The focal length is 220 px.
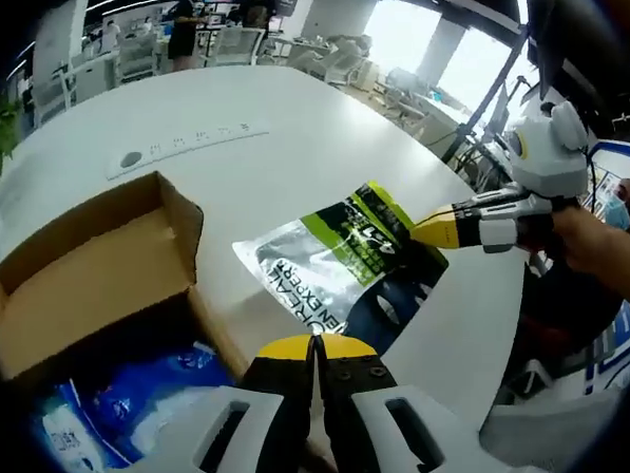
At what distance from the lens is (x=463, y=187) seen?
1.623ft

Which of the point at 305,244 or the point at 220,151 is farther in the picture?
the point at 220,151

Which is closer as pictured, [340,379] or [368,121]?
[340,379]

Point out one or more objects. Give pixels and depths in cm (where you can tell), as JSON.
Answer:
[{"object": "round white worktop", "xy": [289, 140], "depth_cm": 36.9}, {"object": "open brown cardboard shoe box", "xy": [89, 268]}]

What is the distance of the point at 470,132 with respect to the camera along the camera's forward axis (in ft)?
2.076

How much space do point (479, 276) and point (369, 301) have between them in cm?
28.2

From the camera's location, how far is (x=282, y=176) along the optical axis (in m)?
0.303

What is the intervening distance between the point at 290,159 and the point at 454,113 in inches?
99.59

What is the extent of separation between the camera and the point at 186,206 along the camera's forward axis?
10.5 centimetres

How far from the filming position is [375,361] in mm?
77

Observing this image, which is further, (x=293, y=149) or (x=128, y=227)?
(x=293, y=149)

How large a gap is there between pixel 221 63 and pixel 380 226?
2.209 meters

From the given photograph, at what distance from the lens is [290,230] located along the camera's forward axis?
17.1cm

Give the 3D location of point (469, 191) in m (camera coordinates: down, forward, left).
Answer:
(-0.121, 0.491, -0.417)

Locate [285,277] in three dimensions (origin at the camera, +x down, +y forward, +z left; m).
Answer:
(0.027, 0.146, 0.020)

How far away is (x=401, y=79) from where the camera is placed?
10.155 ft

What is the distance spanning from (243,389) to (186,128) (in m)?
0.419

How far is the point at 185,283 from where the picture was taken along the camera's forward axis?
0.099 m
